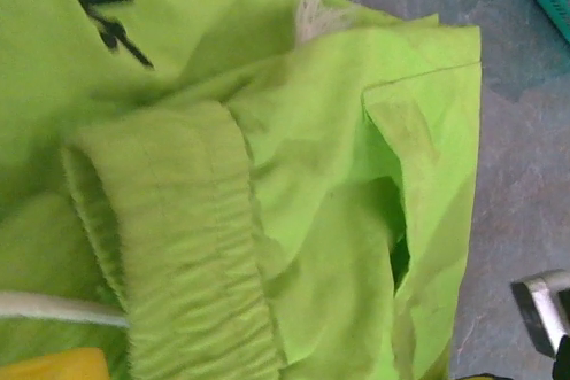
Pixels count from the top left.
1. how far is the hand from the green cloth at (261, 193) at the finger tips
roughly 7.8 cm
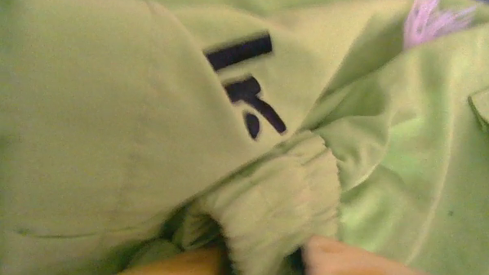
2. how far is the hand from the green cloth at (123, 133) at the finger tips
roughly 5.1 cm
